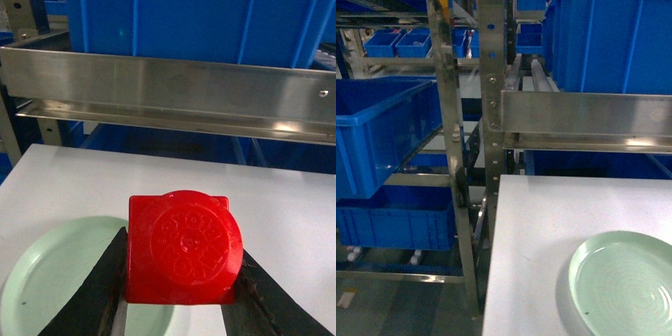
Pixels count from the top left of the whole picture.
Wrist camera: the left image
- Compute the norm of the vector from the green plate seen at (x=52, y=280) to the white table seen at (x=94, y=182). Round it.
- 17 cm
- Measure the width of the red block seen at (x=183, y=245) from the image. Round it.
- 3 cm
